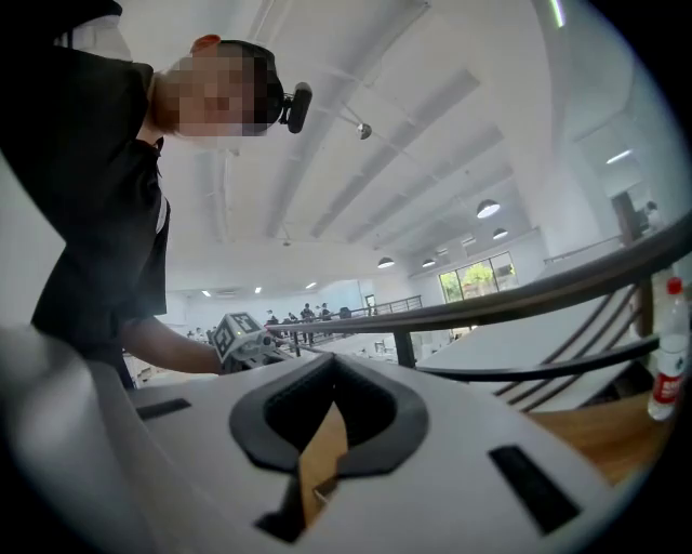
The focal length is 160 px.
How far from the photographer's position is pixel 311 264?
5.374m

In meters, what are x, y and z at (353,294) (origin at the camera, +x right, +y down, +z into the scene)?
(0.585, 0.670, 6.990)

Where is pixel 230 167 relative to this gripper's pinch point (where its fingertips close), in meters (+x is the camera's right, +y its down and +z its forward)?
(-1.870, -1.997, 2.078)

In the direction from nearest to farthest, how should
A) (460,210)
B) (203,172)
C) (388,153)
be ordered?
(203,172)
(388,153)
(460,210)

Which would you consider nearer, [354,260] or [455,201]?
[455,201]

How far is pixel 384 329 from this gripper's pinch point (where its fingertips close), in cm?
68.2

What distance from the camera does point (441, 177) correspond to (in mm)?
3381

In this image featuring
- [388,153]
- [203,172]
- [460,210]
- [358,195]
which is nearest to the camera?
[203,172]

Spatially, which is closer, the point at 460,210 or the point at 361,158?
the point at 361,158

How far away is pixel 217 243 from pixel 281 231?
195.5cm

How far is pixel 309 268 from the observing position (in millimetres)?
5318

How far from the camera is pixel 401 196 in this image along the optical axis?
435.1cm

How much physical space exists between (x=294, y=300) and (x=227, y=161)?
4.792 m

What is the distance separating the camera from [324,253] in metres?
5.652

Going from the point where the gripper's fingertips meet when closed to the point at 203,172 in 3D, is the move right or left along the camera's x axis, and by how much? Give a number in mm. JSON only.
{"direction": "left", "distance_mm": 2483}

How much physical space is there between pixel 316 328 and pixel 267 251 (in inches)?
164.63

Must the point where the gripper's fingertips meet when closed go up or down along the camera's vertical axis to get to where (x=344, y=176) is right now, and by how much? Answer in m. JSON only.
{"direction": "up", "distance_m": 2.416}

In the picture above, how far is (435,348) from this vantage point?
6.937 meters

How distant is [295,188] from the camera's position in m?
3.161

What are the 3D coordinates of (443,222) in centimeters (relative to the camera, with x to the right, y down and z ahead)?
(398.2, -217.7, 541.9)

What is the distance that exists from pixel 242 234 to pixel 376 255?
196.85 inches

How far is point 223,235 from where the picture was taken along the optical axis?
12.811 feet

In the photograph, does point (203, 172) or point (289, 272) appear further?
point (289, 272)

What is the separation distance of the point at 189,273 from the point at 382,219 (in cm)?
603.2

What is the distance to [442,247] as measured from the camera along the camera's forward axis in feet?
20.151

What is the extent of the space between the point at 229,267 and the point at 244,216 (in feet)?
5.007

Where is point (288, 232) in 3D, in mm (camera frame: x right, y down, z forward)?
(-1637, -1512, 4976)
